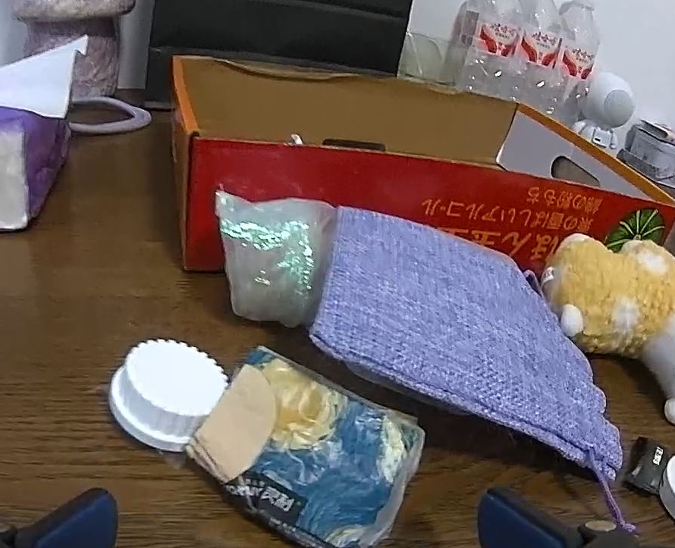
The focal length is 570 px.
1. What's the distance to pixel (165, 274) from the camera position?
The camera is 27.3 cm from pixel (165, 274).
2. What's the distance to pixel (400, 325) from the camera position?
The camera is 17.7 cm from pixel (400, 325).
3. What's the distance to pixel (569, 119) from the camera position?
The camera is 72.9 cm from pixel (569, 119).
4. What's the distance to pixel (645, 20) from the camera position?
The camera is 69.8 cm from pixel (645, 20).
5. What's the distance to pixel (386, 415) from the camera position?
The camera is 17.7 cm from pixel (386, 415).
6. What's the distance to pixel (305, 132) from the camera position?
The camera is 48.3 cm from pixel (305, 132).
